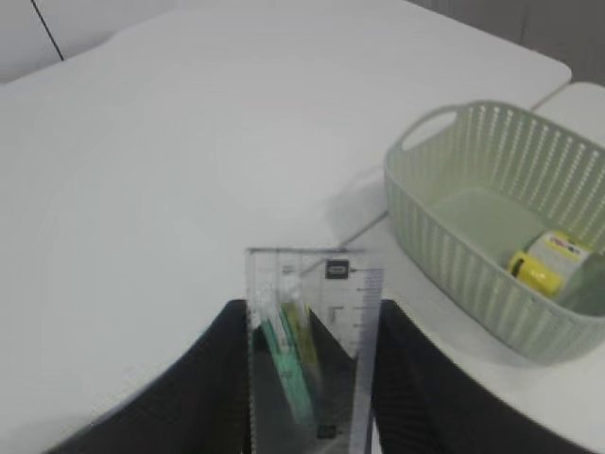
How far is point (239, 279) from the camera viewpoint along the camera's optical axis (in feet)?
1.42

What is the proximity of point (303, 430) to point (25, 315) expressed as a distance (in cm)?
38.8

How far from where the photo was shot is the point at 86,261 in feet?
1.52

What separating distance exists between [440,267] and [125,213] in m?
0.33

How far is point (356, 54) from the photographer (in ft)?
2.25

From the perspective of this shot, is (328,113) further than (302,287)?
Yes

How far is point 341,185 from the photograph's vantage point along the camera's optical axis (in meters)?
0.50

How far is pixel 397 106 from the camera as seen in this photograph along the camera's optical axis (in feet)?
1.94

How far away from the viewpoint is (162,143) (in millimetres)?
582

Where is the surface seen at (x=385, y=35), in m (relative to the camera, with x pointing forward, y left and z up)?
(0.715, -0.125, 0.268)

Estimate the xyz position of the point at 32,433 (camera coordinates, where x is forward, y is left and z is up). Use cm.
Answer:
(35.3, 20.4, -16.8)

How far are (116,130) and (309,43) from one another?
12.46 inches

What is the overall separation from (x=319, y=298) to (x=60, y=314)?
1.247 ft

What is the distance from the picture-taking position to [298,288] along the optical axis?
124mm

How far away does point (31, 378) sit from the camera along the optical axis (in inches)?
15.10

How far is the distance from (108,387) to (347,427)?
30.2cm

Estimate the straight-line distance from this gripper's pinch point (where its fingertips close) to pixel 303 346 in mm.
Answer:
10

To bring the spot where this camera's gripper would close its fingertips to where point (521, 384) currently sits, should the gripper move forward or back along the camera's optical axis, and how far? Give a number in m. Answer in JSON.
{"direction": "forward", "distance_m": 0.226}

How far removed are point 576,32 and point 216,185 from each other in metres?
1.44

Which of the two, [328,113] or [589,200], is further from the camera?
[328,113]

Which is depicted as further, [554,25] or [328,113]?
[554,25]

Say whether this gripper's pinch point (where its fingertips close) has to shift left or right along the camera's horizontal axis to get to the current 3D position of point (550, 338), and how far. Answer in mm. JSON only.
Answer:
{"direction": "right", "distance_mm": 160}

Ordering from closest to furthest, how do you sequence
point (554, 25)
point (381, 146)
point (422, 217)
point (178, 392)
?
point (178, 392)
point (422, 217)
point (381, 146)
point (554, 25)

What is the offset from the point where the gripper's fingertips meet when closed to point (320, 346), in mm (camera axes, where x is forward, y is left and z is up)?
(8, -3, -6)

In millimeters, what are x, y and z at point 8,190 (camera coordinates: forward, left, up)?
(546, 344, 24)

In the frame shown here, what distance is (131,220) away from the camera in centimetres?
49.5

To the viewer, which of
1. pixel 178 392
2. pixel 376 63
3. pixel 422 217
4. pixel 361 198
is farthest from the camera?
pixel 376 63
